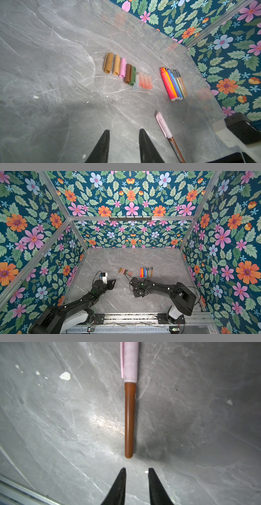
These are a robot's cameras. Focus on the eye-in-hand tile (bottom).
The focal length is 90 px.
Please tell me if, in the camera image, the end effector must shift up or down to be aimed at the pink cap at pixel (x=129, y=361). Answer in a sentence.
In the camera picture, the vertical way to aim at the pink cap at pixel (x=129, y=361) is up.
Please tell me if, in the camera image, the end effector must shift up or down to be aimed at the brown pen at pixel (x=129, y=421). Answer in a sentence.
In the camera picture, the vertical way to aim at the brown pen at pixel (x=129, y=421) is up.
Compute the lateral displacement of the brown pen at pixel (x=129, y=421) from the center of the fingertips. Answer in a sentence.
The horizontal offset in the image from the tool tip to the brown pen at pixel (x=129, y=421) is 0.6 centimetres left.
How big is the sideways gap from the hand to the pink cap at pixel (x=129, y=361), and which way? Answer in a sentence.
I need to move sideways to line up with the pink cap at pixel (x=129, y=361), and the move is 0.5 centimetres left.
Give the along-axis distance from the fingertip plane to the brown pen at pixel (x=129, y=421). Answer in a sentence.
In the pointing direction, the distance still to close between the jaws and the brown pen at pixel (x=129, y=421) is 2.5 centimetres.
